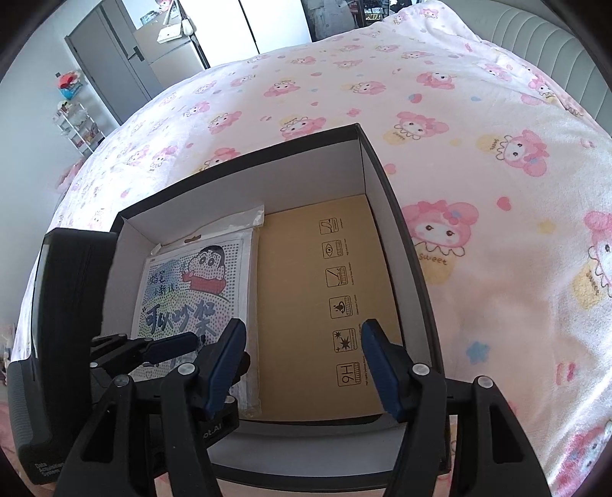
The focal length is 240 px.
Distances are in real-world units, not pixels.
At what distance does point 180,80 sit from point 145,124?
134.6cm

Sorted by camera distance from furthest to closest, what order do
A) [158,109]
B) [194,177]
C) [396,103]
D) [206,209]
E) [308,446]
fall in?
[158,109]
[396,103]
[206,209]
[194,177]
[308,446]

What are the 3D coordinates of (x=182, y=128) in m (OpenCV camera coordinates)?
(-0.307, -0.339, 0.474)

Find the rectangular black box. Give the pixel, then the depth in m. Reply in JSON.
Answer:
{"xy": [383, 181], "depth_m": 0.143}

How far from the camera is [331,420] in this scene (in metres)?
0.17

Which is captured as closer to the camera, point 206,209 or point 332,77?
point 206,209

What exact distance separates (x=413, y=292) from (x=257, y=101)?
53.6 cm

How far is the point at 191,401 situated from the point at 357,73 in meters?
0.65

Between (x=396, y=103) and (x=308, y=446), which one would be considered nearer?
(x=308, y=446)

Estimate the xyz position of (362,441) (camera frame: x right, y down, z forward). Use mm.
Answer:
(50, 152, 152)

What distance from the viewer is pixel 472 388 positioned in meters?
0.06

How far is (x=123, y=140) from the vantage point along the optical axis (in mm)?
649

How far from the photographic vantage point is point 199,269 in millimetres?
229

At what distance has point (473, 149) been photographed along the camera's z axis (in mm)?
210

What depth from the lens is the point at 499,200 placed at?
170 millimetres

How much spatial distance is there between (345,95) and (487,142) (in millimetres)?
307

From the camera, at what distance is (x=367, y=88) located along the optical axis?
38.4 centimetres

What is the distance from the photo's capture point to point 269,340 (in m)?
0.19
